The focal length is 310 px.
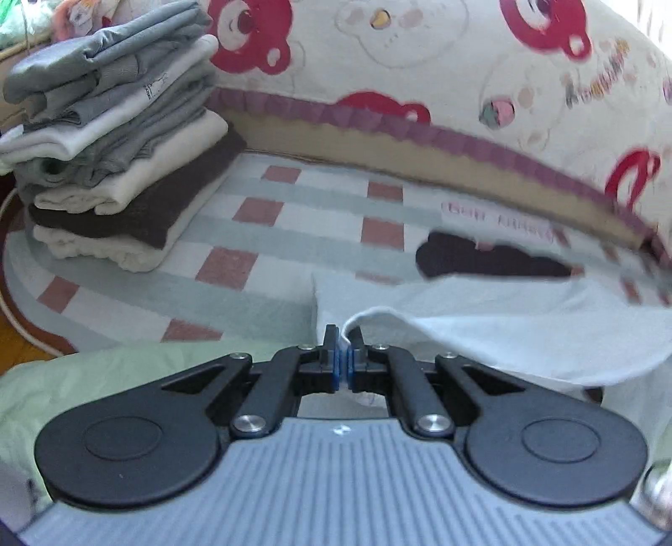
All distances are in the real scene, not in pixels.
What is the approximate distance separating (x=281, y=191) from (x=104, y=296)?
0.352 meters

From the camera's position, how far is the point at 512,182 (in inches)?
24.76

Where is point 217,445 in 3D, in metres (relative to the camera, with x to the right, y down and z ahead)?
(-0.025, 0.036, 0.052)

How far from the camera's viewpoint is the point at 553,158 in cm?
56.3

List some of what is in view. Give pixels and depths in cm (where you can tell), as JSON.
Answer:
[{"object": "bear-print quilt", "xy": [420, 63], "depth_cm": 50.3}, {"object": "pale grey garment", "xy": [504, 328]}, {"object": "checked mat", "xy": [294, 235], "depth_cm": 47.1}, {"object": "light green cloth", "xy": [105, 378]}]

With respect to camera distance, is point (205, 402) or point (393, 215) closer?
point (205, 402)

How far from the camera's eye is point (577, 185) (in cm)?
58.7

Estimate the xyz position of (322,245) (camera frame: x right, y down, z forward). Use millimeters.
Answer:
(-26, -30, 462)

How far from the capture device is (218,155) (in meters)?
0.508

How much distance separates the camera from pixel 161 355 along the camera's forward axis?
29.7 cm

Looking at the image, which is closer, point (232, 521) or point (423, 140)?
point (232, 521)

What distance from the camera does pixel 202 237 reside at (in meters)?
0.440

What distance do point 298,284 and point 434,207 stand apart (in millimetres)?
329

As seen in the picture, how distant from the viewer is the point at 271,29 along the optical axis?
47.7cm

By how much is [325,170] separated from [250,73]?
0.886 ft

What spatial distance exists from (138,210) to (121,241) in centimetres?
4.8

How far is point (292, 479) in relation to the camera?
0.046 metres

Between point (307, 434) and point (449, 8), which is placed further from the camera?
point (449, 8)
